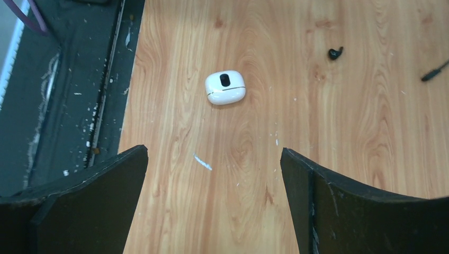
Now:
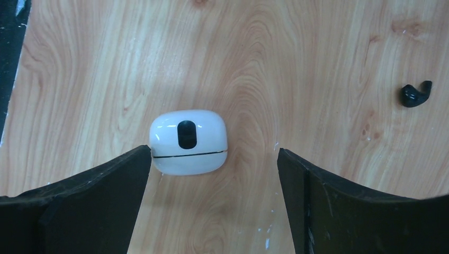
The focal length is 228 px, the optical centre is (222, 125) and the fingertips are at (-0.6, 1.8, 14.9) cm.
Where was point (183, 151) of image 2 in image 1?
[224, 87]
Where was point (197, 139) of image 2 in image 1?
[230, 81]
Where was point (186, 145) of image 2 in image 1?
[225, 85]
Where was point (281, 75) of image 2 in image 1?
[265, 53]
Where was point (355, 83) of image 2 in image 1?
[304, 53]
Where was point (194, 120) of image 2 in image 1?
[227, 73]
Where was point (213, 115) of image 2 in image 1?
[235, 71]
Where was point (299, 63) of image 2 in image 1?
[273, 47]
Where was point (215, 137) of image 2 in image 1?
[238, 80]
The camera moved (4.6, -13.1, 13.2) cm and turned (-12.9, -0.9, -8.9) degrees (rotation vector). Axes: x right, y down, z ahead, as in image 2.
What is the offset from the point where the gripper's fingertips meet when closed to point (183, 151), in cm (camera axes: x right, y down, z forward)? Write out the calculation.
Match in image 1: (224, 87)
Lens distortion: small
Without the rotation = (224, 87) rotated by (12.9, 0.9, 8.9) degrees = (238, 33)
Parallax in y = 33 - 151 = -118 px
Pixels from centre = 33 - 125 = -92 px
Depth = (focal length * move down - pixels from centre * move ahead) / parallax = (228 * (-13.1) - (-92) * 13.2) / (-118) = (-2986.8 - (-1214.4)) / (-118) = -1772.4 / (-118) = 15.0 cm
Right of the camera = (x - centre x) * depth / focal length = (183 - 222) * 15.0 / 228 = -2.6 cm
Down from the camera = (y - centre y) * depth / focal length = (151 - 125) * 15.0 / 228 = 1.7 cm
Offset = (right, down, depth) - fingertips = (-2.6, 1.7, 15.0) - (-0.6, 1.8, 14.9) = (-2.0, -0.1, 0.1) cm
Between the fingers? yes
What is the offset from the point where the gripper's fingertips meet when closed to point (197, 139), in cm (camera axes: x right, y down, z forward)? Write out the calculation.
Match in image 1: (230, 81)
Lens distortion: small
Without the rotation = (230, 81) rotated by (12.9, 0.9, 8.9) degrees = (246, 27)
Parallax in y = 27 - 139 = -112 px
Pixels from centre = 27 - 125 = -98 px
Depth = (focal length * move down - pixels from centre * move ahead) / parallax = (228 * (-13.1) - (-98) * 13.2) / (-112) = (-2986.8 - (-1293.6)) / (-112) = -1693.2 / (-112) = 15.1 cm
Right of the camera = (x - centre x) * depth / focal length = (197 - 222) * 15.1 / 228 = -1.7 cm
Down from the camera = (y - centre y) * depth / focal length = (139 - 125) * 15.1 / 228 = 0.9 cm
Offset = (right, down, depth) - fingertips = (-1.7, 0.9, 15.1) - (-0.6, 1.8, 14.9) = (-1.1, -0.9, 0.2) cm
Between the fingers? maybe
